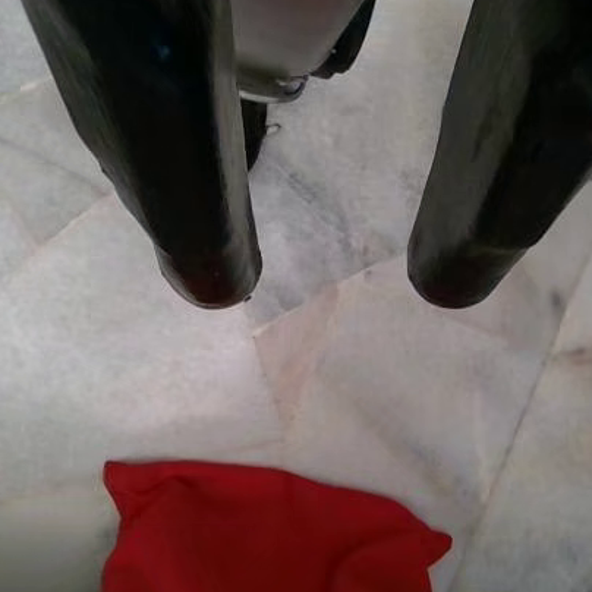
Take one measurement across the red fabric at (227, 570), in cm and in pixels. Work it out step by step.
Actual span ≈ 31.7 cm
Endpoints: (104, 570), (425, 570)
Span in pixels = 425 - 104 = 321 px
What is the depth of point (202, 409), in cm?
62.3
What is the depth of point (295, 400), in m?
0.643
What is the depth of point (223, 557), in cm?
50.2
